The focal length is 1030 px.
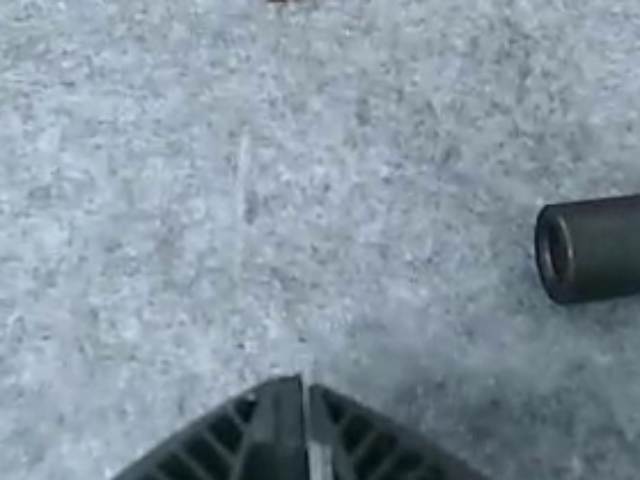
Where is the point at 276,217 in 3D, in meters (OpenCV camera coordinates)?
(-0.008, -0.004, 0.193)

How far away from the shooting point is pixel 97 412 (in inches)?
6.94

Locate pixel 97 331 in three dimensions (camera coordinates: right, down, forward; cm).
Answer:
(-3.9, 1.6, 18.3)

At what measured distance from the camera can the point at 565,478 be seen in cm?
17.3

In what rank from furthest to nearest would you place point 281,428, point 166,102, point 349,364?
point 166,102 → point 349,364 → point 281,428

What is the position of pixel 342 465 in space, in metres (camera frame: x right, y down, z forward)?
(0.002, 0.023, 0.108)

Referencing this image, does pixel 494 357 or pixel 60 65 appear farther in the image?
pixel 60 65

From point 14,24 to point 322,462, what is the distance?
13.4 centimetres

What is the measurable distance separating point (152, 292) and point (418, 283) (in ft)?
0.157

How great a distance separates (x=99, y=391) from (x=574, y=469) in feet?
0.268

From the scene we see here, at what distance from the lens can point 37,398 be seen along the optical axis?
17.7 centimetres

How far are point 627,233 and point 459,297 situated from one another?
0.105ft

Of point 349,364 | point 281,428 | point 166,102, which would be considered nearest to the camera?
point 281,428

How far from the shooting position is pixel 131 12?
213 mm

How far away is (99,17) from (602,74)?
103mm

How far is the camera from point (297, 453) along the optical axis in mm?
114

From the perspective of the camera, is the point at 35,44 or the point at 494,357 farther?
the point at 35,44

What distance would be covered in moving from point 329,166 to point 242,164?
0.017m

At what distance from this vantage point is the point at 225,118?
20.2 cm

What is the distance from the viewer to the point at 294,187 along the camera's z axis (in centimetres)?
19.6

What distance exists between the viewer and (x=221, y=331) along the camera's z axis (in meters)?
0.183

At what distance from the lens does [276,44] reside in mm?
211
